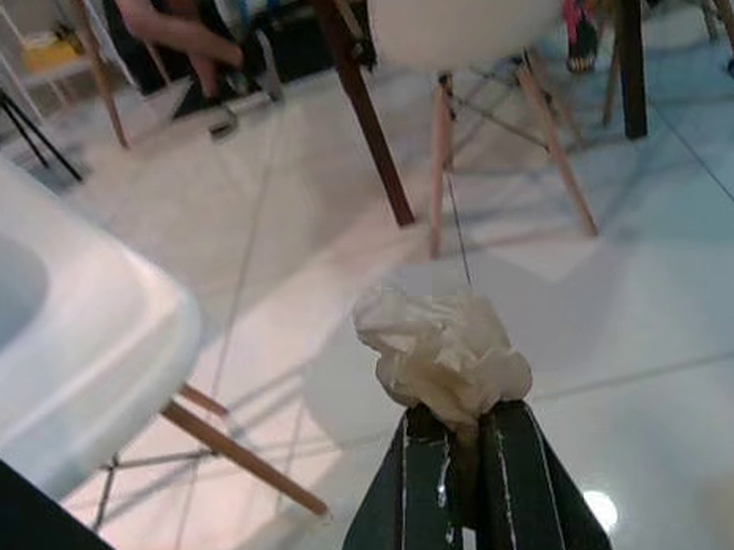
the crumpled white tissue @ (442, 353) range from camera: 9.2 cm
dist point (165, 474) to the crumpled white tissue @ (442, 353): 114.5 cm
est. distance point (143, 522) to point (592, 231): 96.1 cm
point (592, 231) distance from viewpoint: 125.1 cm
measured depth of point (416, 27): 106.7 cm
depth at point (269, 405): 117.4 cm
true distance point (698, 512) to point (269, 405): 71.3 cm
